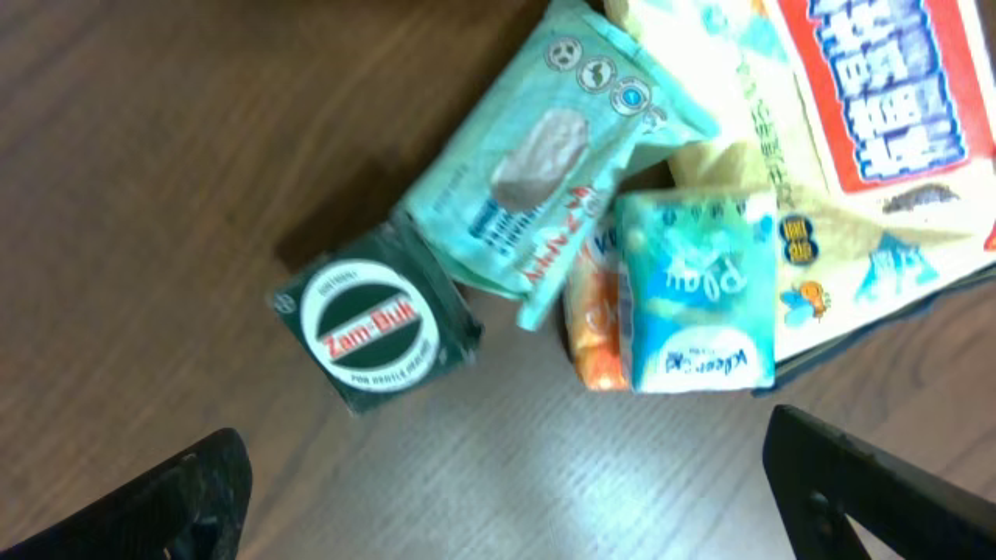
The forward distance from the fingertips along the gripper's axis to the packet at (582, 106) is 13.9 cm.
Judging by the wrist camera, the tool tip reaches alignment with the packet at (582, 106) by moving up.
The lateral correction needed for the packet at (582, 106) is to the right.
